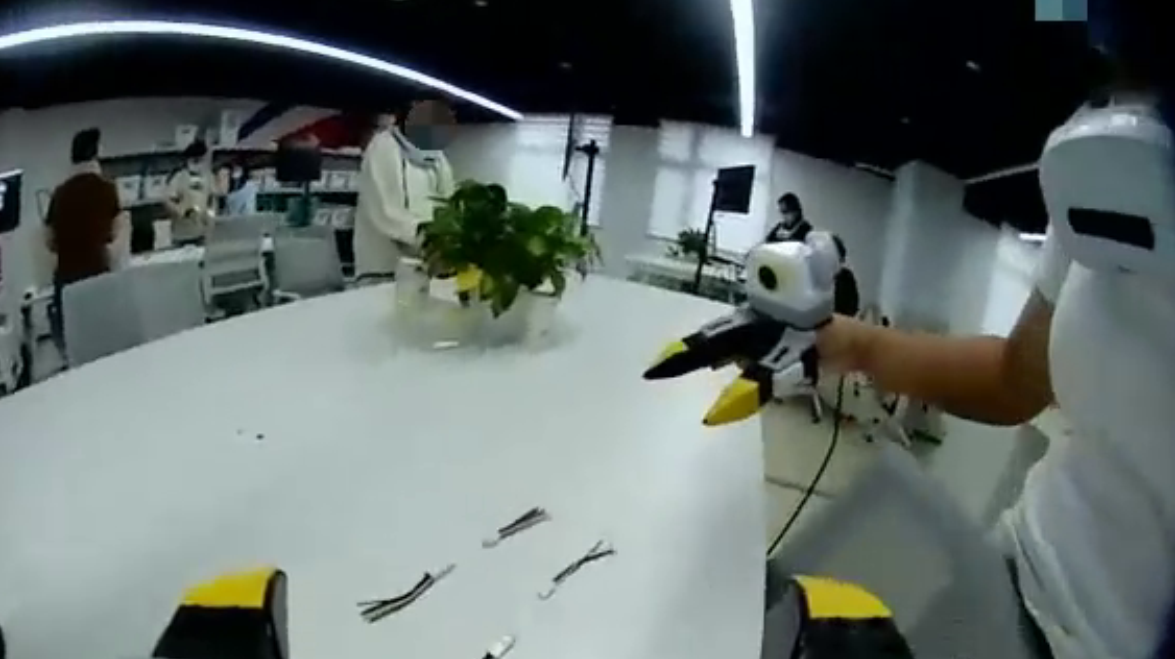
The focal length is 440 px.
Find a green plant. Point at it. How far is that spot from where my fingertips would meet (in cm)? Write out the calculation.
Where the fingertips would meet: at (534, 545), depth ≈ 12.4 cm
Green plant: at (518, 245), depth ≈ 82.7 cm
Ahead = object depth − fingertip depth = 82.7 − 12.4 = 70.3 cm
Right of the fingertips ≈ -4.5 cm
Down from the fingertips ≈ -30.5 cm
Straight-line distance = √(ahead² + right² + down²) = √(70.3² + (-4.5)² + (-30.5)²) = 76.8 cm
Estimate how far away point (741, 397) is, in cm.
31.6
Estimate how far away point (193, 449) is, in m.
0.419
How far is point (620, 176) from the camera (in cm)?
538.2
